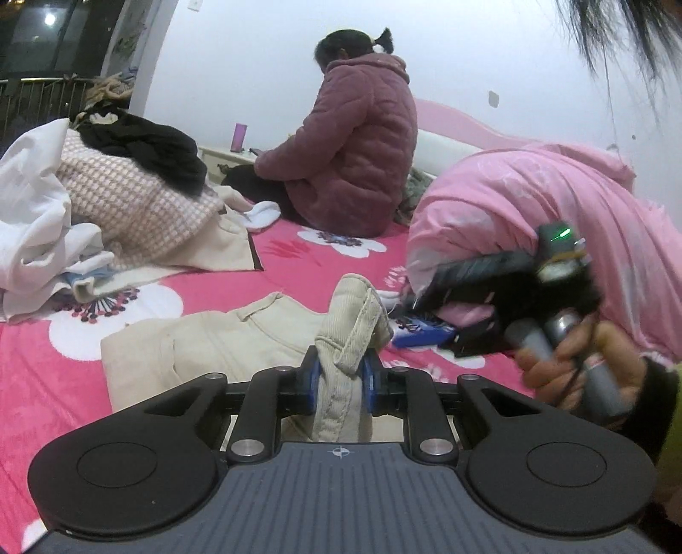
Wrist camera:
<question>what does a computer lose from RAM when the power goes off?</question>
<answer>All the data stored in it</answer>
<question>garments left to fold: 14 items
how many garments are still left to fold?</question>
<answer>There are 14 items left to fold.</answer>
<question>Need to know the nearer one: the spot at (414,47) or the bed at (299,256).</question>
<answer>the bed at (299,256)</answer>
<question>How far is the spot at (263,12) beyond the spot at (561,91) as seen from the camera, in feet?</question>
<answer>1.1 feet</answer>
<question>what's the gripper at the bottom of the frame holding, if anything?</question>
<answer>It's pinching a folded part of a beige garment between its jaws.</answer>
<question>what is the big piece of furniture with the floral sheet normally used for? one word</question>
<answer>Sleeping</answer>
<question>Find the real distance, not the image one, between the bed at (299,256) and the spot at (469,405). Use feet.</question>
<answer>1.9 feet</answer>
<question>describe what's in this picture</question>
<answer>A gripper grasps beige clothing on a pink floral bed, with a pile of clothes on the left, a person in a mauve fuzzy jacket sitting with their back turned, and a hand holding another device on the right.</answer>
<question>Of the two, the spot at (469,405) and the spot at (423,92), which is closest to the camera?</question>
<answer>the spot at (469,405)</answer>
